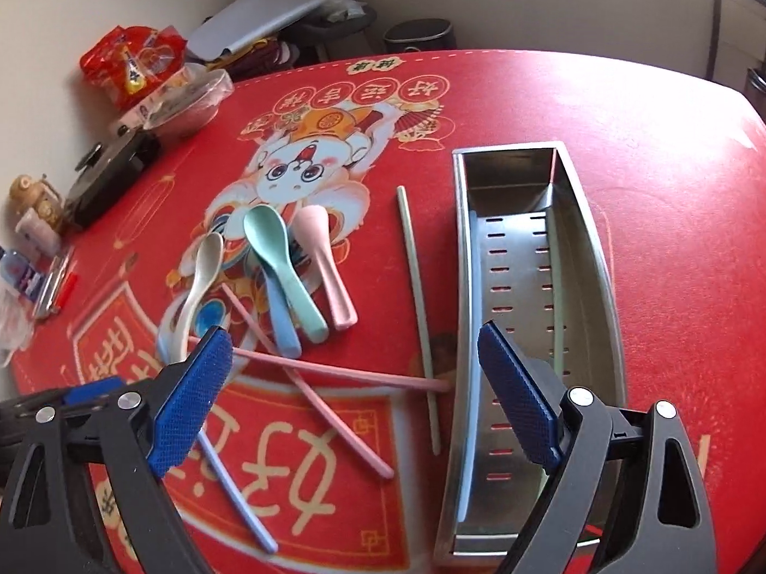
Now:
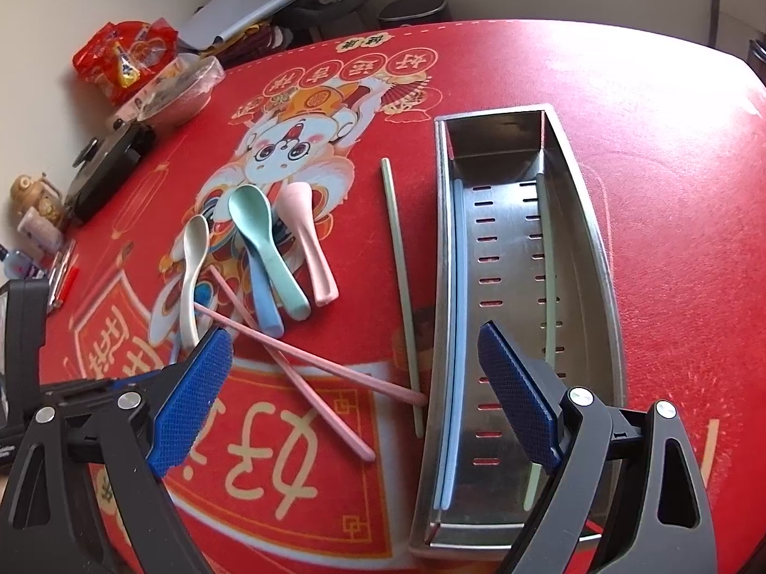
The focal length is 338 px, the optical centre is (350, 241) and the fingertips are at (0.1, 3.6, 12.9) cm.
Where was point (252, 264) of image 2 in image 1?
[269, 284]
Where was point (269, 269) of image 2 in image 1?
[287, 291]
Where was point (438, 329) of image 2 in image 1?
[460, 355]
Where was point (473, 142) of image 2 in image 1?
[486, 174]
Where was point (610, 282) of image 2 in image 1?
[614, 310]
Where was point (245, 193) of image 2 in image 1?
[260, 213]
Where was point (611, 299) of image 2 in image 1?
[614, 326]
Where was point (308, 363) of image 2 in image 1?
[327, 384]
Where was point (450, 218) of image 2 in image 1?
[469, 249]
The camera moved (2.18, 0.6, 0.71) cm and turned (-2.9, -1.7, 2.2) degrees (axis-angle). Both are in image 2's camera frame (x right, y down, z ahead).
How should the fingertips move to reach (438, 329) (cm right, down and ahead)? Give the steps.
Match in image 1: (460, 355)
Lens distortion: too large to triangulate
Depth by eye ≈ 15.7 cm
Right of the camera ≈ 4.3 cm
Down from the camera ≈ 4.3 cm
From the fingertips = (right, down, depth) − fingertips = (4.3, 4.3, 15.7) − (0.1, 3.6, 12.9) = (4.2, 0.7, 2.8) cm
If I closed now, would that point be between the fingertips? no
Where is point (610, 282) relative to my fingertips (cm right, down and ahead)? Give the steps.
Match in image 1: (614, 310)
Lens distortion: too large to triangulate
Depth by eye ≈ 13.2 cm
Right of the camera ≈ 13.1 cm
Down from the camera ≈ 2.0 cm
From the fingertips = (right, down, depth) − fingertips = (13.1, 2.0, 13.2) − (0.1, 3.6, 12.9) = (13.0, -1.6, 0.3) cm
If I closed now, would that point be between the fingertips? no
